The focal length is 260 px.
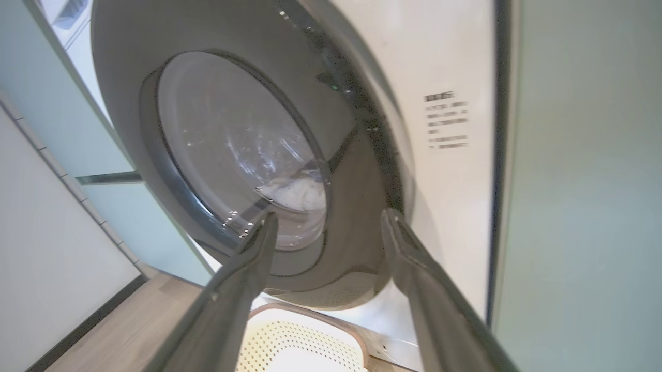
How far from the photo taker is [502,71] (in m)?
0.171

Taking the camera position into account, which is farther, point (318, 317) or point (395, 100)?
point (318, 317)

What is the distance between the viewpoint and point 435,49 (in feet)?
0.598

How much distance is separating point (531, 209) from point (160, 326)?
1060 mm

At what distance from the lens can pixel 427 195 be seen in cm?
25.2

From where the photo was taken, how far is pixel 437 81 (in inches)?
7.61

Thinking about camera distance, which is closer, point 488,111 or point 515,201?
point 488,111

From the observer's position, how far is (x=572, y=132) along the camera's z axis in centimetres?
17.0

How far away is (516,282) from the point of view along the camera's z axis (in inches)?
10.21

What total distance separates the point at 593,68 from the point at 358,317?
17.62 inches

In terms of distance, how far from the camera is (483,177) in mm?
216

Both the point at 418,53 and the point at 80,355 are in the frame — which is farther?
the point at 80,355

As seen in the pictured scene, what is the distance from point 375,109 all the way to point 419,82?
4.3 cm

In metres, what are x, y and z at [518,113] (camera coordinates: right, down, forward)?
(0.138, -0.053, 0.180)

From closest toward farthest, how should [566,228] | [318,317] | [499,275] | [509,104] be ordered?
1. [509,104]
2. [566,228]
3. [499,275]
4. [318,317]

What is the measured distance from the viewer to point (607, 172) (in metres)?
0.172

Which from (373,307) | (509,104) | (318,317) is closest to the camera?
(509,104)

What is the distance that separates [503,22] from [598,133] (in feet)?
0.326

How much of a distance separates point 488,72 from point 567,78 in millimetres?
47

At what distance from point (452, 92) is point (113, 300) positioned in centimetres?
136.2

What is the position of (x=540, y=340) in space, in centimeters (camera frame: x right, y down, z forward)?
(25.0, 18.4, 28.5)

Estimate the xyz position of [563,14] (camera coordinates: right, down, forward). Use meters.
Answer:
(0.140, -0.103, 0.141)

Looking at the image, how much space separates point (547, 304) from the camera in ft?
0.835
